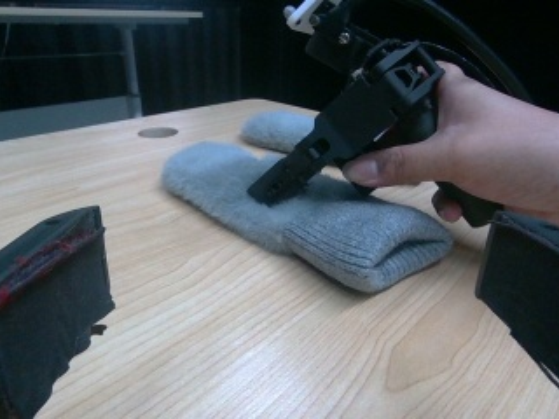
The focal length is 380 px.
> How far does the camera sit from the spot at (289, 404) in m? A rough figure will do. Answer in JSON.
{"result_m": 0.15}
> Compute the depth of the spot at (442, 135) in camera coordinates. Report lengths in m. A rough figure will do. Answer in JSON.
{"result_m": 0.20}
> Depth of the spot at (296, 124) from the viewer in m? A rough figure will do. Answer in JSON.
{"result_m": 0.41}
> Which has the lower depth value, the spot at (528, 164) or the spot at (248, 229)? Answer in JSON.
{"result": "spot at (528, 164)"}
